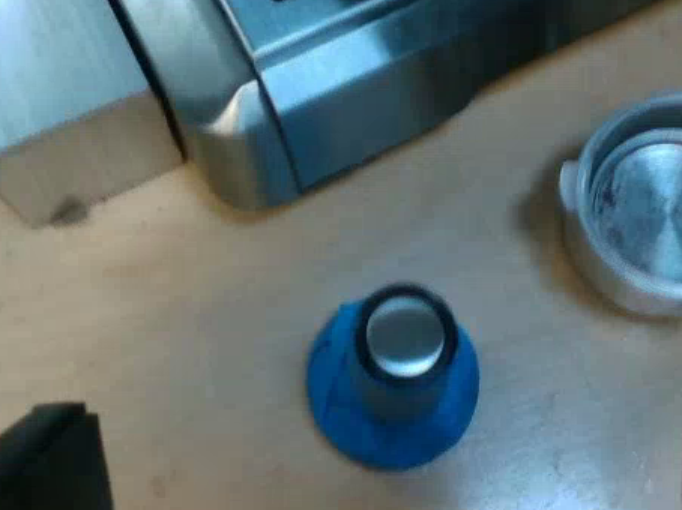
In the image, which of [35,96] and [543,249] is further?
[543,249]

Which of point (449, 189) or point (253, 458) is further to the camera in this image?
point (449, 189)

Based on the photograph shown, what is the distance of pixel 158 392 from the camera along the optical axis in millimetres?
274

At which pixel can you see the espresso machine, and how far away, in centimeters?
(377, 11), 24.5 centimeters

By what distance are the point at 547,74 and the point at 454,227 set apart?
6.3 cm

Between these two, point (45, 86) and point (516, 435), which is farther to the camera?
point (516, 435)

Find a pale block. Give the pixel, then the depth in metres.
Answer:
(17, 56), 0.247 metres

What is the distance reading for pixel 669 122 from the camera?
0.26 meters

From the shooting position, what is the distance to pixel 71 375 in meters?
0.28

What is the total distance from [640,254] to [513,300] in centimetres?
4.1

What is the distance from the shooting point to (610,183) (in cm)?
27.0

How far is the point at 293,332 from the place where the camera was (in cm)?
27.9

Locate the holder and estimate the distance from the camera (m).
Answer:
[678,198], 0.268 m

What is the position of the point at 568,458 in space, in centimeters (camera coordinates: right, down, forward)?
(6.7, 6.0, 26.8)

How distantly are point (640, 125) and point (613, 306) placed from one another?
5.7cm

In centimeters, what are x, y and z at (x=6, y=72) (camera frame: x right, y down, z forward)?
(-8.8, -4.8, 24.6)

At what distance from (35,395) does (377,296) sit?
0.399 ft

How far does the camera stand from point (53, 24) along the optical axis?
0.25 metres

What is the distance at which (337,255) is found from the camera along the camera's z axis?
0.28m

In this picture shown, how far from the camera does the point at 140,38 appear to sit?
9.79 inches

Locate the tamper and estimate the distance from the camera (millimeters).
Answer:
(392, 378), 206 millimeters
